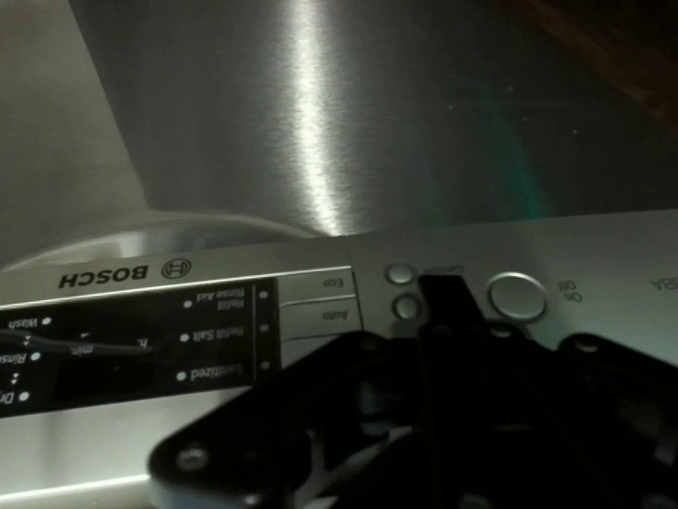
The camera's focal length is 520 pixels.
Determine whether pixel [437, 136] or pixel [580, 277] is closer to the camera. Pixel [580, 277].
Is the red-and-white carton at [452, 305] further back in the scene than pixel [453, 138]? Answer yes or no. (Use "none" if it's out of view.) none
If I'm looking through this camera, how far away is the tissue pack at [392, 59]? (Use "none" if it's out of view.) none
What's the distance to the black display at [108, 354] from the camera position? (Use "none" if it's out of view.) 18.2 centimetres.
